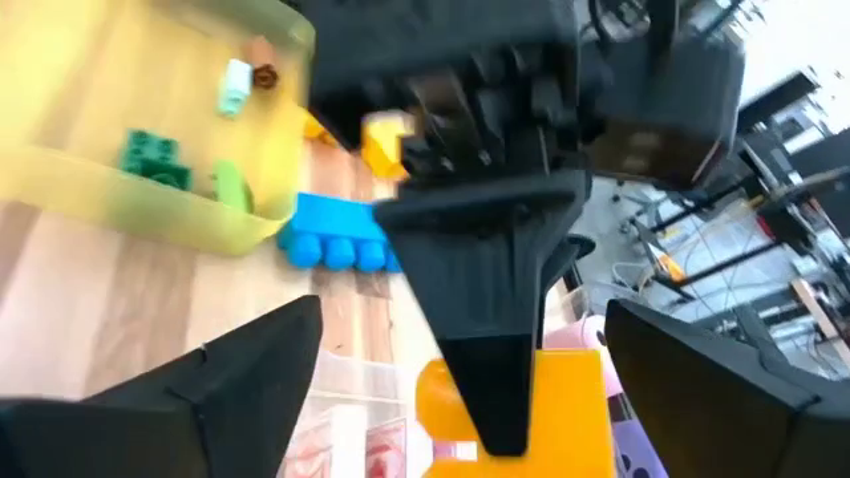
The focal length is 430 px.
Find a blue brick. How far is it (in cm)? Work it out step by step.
Pixel: (332, 237)
Edge pixels: (337, 270), (343, 200)
Apparent size = sqrt((343 - 337)**2 + (270 - 200)**2) = 70 px
True size ~ 6.3 cm
Depth = focal length * true size / apparent size = 430 * 6.3 / 70 = 38.7 cm
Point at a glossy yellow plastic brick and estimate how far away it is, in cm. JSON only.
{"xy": [571, 442], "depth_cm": 12.4}
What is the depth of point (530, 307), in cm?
12.0
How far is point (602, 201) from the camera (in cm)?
350.6
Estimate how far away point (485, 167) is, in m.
0.124
